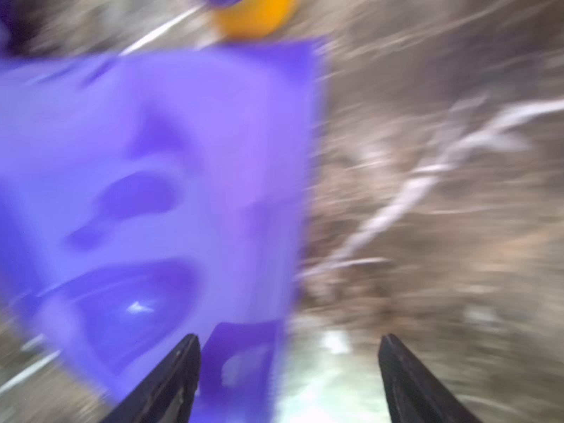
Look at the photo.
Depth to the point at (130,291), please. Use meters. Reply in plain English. Roughly 0.146 meters from the viewpoint.
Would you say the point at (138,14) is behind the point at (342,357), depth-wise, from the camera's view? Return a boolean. true
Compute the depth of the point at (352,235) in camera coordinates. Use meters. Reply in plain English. Maybe 0.122 meters.
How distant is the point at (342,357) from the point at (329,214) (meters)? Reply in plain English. The distance is about 0.068 meters.
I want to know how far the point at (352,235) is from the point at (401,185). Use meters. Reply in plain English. approx 0.034 meters
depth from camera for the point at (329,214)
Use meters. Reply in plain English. The camera is 0.125 meters from the point at (329,214).
